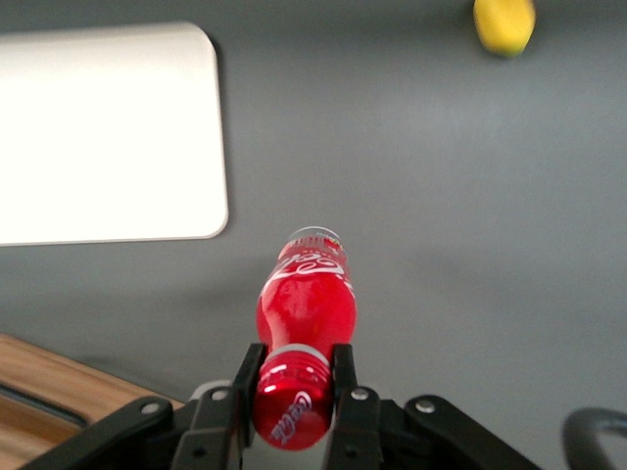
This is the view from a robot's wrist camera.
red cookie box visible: NO
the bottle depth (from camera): 168mm
